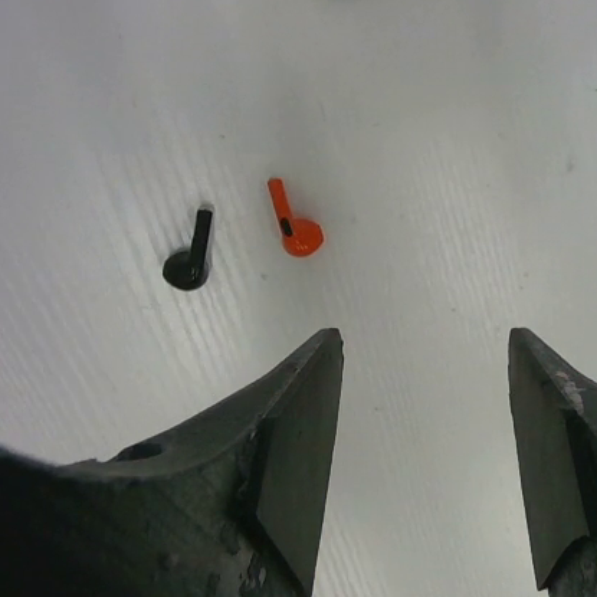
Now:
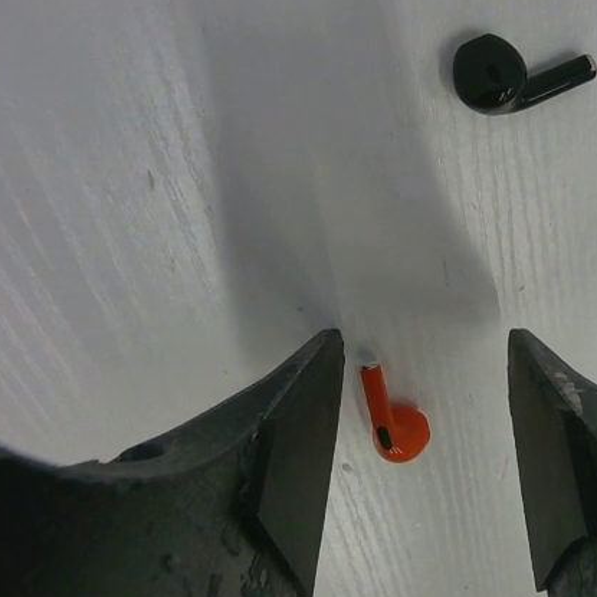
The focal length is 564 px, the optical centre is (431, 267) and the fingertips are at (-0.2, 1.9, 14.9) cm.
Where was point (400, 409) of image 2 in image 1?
[300, 219]
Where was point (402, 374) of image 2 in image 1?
[297, 186]
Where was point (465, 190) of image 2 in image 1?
[324, 46]
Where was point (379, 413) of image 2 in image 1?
[282, 210]
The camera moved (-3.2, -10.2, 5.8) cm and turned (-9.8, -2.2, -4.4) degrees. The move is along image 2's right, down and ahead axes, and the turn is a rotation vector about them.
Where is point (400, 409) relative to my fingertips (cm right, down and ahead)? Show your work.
Same point in image 1: (300, 219)
Lens distortion: small
With the camera's turn undone = (300, 219) rotated by (9.8, 2.2, 4.4) degrees = (327, 111)
Parallax in y = 111 − 409 = -298 px
Pixels from centre = 111 − 267 = -156 px
Depth = (focal length × move down − pixels from centre × move ahead) ÷ parallax = (564 × (-10.2) − (-156) × 5.8) ÷ (-298) = (-5752.8 − (-904.8)) ÷ (-298) = -4848 ÷ (-298) = 16.3 cm
Right of the camera = (x − centre x) × depth ÷ focal length = (400 − 431) × 16.3 ÷ 564 = -0.9 cm
Down from the camera = (y − centre y) × depth ÷ focal length = (409 − 267) × 16.3 ÷ 564 = 4.1 cm
From the fingertips = (right, down, depth) − fingertips = (-0.9, 4.1, 16.3) − (-0.2, 1.9, 14.9) = (-0.7, 2.2, 1.4) cm
If I closed now, would that point be between the fingertips? no
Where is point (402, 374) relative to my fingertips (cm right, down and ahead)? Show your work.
Same point in image 1: (297, 186)
Lens distortion: small
With the camera's turn undone = (297, 186) rotated by (9.8, 2.2, 4.4) degrees = (325, 75)
Parallax in y = 75 − 374 = -299 px
Pixels from centre = 75 − 267 = -192 px
Depth = (focal length × move down − pixels from centre × move ahead) ÷ parallax = (564 × (-10.2) − (-192) × 5.8) ÷ (-299) = (-5752.8 − (-1113.6)) ÷ (-299) = -4639.2 ÷ (-299) = 15.5 cm
Right of the camera = (x − centre x) × depth ÷ focal length = (402 − 431) × 15.5 ÷ 564 = -0.8 cm
Down from the camera = (y − centre y) × depth ÷ focal length = (374 − 267) × 15.5 ÷ 564 = 2.9 cm
From the fingertips = (right, down, depth) − fingertips = (-0.8, 2.9, 15.5) − (-0.2, 1.9, 14.9) = (-0.6, 1.0, 0.6) cm
If I closed now, would that point be between the fingertips? maybe
